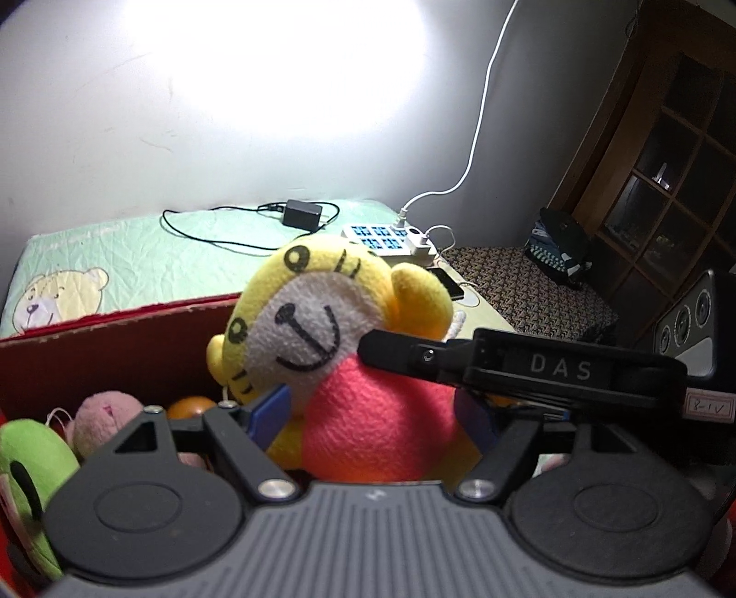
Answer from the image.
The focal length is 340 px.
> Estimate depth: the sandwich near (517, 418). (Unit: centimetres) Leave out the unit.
Not in frame
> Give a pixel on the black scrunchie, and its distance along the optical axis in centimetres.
Not in view
> Relative to the camera, is the surface at (608, 147) nearer than the surface at (192, 73)?
No
> is there a yellow tiger plush here
Yes
> quick q: the open red box near (115, 344) under 35 centimeters from the cam?
Yes
> How far off is the surface at (198, 518) from whoever took this picture? (Unit: centimetres) Leave out the unit.
4.5
